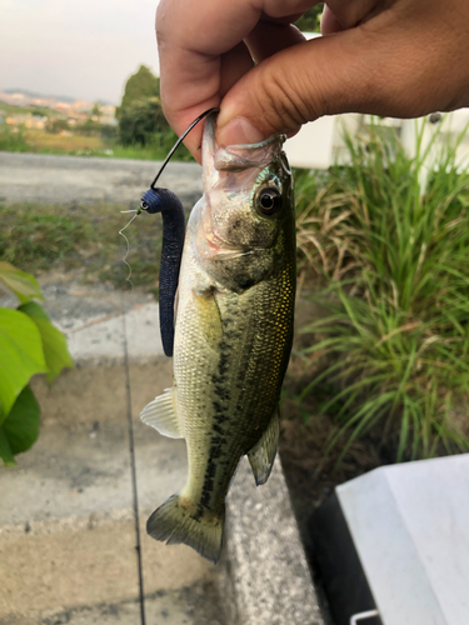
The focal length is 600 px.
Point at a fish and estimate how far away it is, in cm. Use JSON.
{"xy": [230, 335], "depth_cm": 26.1}
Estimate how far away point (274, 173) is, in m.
0.25
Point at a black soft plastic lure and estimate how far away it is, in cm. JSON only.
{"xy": [170, 244], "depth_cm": 25.1}
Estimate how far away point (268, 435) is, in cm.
28.3
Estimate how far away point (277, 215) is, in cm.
25.9
